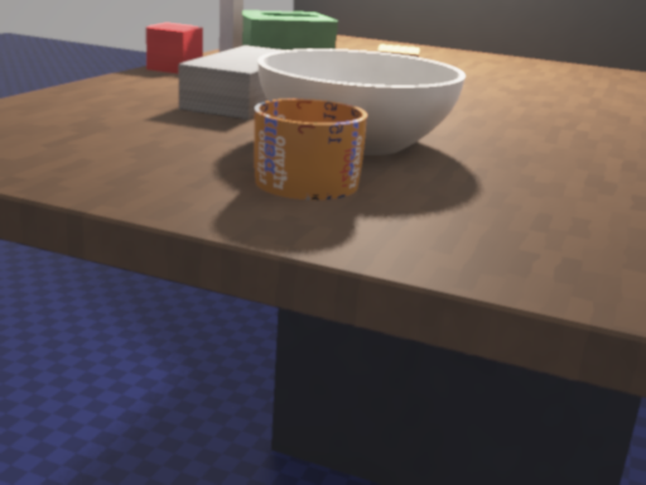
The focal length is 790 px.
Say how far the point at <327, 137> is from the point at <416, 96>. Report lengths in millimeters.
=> 103
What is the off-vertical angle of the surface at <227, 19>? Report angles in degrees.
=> 0
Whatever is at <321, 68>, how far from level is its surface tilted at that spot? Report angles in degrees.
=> 74
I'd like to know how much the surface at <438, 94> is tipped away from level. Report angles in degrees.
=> 83
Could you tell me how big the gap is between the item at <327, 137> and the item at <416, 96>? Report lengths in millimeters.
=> 8
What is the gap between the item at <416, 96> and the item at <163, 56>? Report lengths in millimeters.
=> 217
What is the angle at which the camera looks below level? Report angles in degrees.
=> 22
